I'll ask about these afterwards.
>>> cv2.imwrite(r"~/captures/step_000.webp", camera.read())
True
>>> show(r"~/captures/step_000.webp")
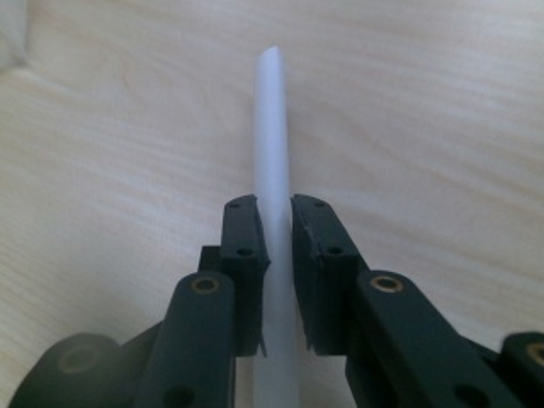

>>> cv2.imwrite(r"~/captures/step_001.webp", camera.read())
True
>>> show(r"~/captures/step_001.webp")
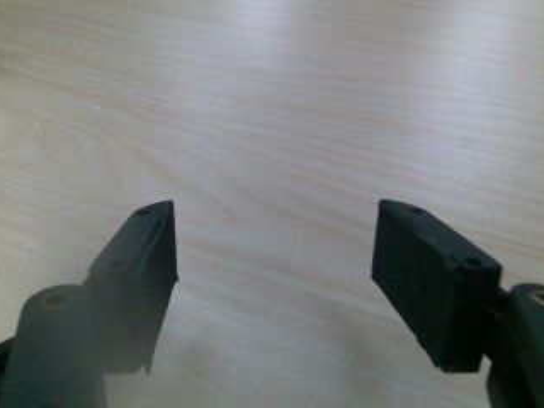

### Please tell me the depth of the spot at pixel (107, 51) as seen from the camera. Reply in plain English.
24.2 cm or so.

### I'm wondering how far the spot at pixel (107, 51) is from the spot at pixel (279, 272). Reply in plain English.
Just about 20.2 cm.

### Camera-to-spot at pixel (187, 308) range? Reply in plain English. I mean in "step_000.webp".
Estimated at 6.1 cm.

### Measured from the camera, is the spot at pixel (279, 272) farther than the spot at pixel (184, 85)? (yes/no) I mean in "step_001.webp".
no

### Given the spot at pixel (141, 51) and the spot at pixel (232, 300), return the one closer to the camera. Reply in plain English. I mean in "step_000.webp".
The spot at pixel (232, 300) sits closer.

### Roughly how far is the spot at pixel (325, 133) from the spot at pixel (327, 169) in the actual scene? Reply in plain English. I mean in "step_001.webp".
Around 2.6 cm.

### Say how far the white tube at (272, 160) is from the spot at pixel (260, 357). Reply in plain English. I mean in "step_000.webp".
Best guess: 5.6 cm.

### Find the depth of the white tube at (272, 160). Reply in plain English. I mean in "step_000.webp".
Its depth is about 11.3 cm.

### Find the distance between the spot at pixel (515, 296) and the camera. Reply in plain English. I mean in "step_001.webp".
That's 6.7 cm.

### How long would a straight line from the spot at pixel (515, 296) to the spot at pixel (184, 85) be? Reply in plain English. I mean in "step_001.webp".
19.6 cm

